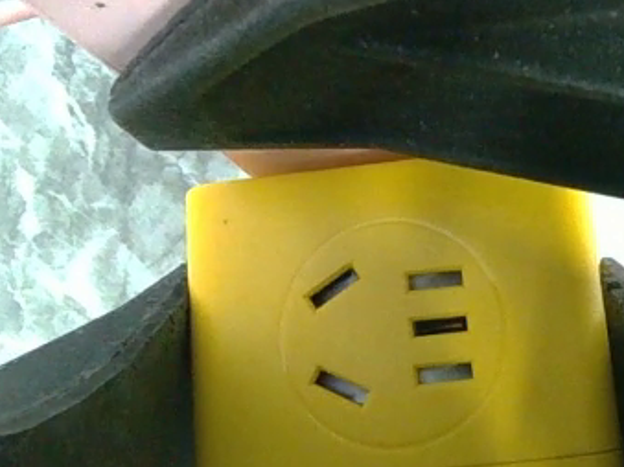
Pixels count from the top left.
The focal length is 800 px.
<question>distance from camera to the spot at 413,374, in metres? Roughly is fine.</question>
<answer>0.11 metres.</answer>
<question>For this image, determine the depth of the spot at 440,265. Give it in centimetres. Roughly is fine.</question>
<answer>11 centimetres or so.</answer>
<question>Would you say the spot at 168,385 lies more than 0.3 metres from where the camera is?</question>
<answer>no</answer>
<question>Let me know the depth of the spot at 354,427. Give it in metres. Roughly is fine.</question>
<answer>Roughly 0.11 metres from the viewpoint.</answer>
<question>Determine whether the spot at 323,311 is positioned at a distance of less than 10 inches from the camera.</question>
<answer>yes</answer>
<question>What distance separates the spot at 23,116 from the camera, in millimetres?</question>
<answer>I'd estimate 231 millimetres.</answer>
